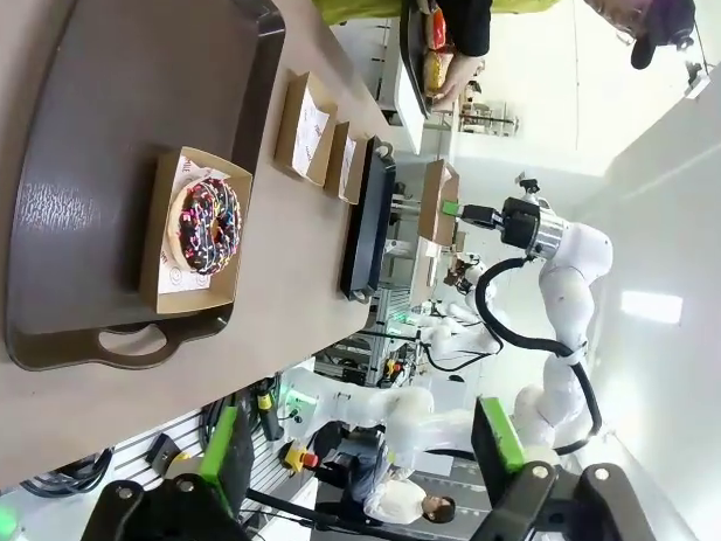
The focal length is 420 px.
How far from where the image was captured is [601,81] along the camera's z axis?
423.0 centimetres

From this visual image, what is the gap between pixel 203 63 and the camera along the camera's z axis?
1.219 feet

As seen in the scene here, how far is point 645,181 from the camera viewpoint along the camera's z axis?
2.961 metres

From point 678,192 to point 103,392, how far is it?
3.253 m

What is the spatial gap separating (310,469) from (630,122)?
199.40 inches

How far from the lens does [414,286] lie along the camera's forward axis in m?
2.753

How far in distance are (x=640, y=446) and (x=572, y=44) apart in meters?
4.584

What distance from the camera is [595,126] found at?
14.253ft

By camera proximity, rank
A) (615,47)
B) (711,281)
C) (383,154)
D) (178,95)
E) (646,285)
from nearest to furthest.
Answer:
(178,95)
(383,154)
(711,281)
(646,285)
(615,47)

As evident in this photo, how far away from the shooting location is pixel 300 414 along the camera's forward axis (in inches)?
43.21

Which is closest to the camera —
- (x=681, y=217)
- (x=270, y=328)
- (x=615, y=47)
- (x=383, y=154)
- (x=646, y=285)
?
(x=270, y=328)

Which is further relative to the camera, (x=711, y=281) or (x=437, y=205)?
(x=711, y=281)

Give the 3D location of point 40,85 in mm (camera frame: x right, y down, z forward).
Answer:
(-214, -124, 205)

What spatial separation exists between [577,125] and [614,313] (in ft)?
7.918

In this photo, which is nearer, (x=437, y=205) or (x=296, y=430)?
(x=437, y=205)

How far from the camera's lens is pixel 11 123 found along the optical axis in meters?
0.190

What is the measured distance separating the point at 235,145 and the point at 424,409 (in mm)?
859

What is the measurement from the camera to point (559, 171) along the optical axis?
4220mm

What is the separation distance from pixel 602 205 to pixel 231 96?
461.1cm

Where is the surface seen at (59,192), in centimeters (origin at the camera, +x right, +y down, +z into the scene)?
(-21.6, -5.6, 24.6)

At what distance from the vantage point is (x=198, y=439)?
708mm

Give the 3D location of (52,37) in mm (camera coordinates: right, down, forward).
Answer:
(-209, -159, 200)

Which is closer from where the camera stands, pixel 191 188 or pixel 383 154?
pixel 191 188
